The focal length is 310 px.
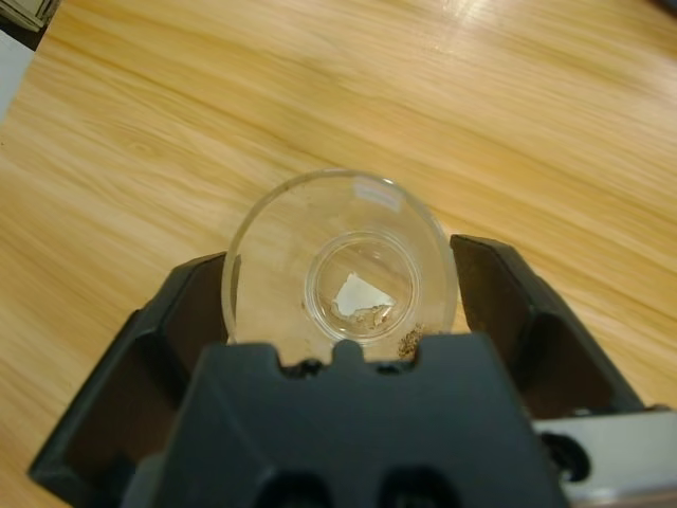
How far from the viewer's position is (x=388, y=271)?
17.3cm

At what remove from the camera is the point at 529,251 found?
0.16 metres

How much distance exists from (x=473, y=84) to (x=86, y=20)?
0.965ft

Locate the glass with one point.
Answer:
(341, 264)

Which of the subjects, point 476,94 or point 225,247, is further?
point 225,247

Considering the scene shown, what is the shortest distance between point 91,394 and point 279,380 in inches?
1.62

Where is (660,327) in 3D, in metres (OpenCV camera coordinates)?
(0.153, 0.026, 0.148)

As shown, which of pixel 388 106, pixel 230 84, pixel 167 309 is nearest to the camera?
pixel 167 309

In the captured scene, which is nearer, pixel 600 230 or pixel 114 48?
pixel 600 230

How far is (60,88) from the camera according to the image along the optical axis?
0.768ft

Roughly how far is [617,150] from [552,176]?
0.03 m

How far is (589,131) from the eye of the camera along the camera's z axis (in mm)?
160

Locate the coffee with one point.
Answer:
(410, 342)

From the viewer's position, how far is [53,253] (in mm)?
225

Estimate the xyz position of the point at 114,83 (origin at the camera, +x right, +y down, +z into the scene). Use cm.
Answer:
(-16.7, -13.8, 22.3)

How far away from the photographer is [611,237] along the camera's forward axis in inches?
6.10

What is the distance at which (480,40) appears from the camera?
0.568 feet

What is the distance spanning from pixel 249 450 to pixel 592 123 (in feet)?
0.69

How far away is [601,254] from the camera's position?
0.510 feet
